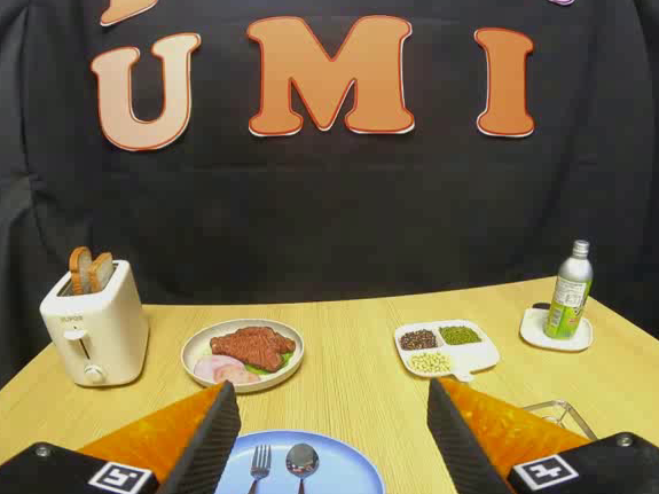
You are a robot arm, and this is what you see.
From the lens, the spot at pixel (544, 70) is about 72.7 centimetres away.
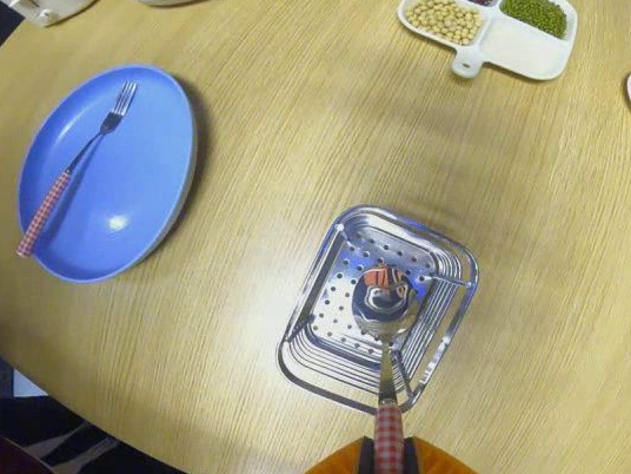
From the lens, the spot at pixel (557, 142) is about 25.9 centimetres away.
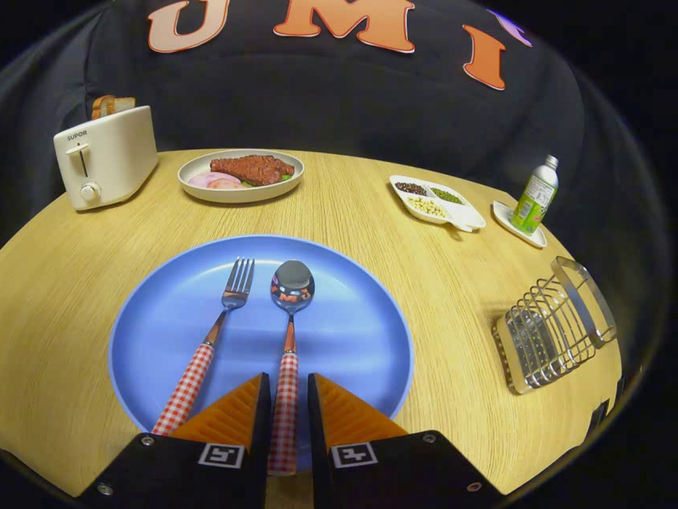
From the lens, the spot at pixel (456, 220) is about 37.5 centimetres away.
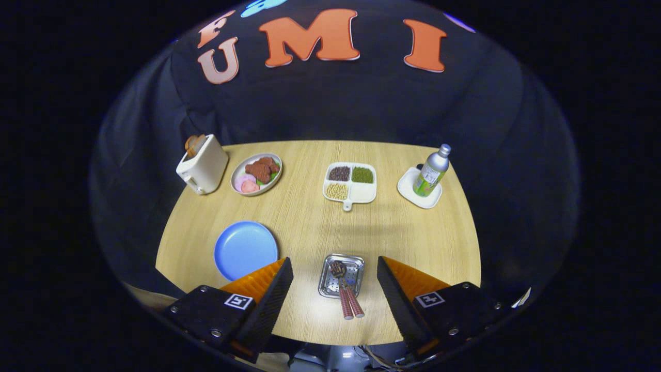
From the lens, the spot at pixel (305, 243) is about 40.0 centimetres away.
